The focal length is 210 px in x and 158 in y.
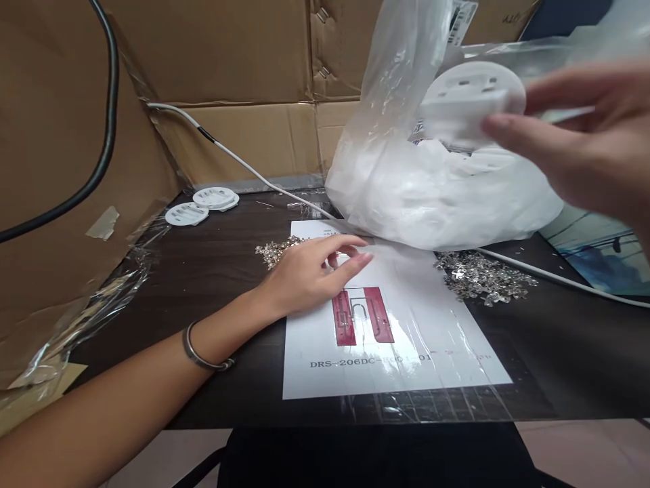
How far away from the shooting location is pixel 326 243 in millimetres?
204

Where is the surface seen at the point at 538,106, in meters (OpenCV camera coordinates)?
(0.126, -0.108, 0.125)

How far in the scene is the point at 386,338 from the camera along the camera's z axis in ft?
0.74

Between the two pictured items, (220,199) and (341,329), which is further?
(220,199)

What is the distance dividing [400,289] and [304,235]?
0.18m

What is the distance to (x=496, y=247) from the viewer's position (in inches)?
12.79

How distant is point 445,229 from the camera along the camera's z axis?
27.5cm

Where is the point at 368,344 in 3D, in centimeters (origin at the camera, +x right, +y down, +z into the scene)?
(4.5, 13.8, 22.2)

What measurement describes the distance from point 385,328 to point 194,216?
14.61 inches

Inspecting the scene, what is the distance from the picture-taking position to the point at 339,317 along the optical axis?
0.24m

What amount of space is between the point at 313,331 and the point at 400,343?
0.09m

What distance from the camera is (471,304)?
0.25 m

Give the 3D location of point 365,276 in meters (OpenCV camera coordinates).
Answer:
(0.054, 0.057, 0.284)

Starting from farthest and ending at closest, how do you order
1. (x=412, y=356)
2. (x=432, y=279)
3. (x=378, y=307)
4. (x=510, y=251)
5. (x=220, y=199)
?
(x=220, y=199) > (x=510, y=251) > (x=432, y=279) > (x=378, y=307) > (x=412, y=356)

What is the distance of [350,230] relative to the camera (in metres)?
0.34

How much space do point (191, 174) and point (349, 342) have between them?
1.448 feet

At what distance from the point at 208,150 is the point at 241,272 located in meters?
0.30

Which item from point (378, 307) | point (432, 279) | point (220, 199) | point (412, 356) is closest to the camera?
point (412, 356)

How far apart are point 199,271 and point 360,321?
23.0 centimetres

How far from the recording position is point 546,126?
0.11 metres

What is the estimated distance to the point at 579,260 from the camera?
0.28 meters

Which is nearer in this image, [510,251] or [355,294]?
[355,294]
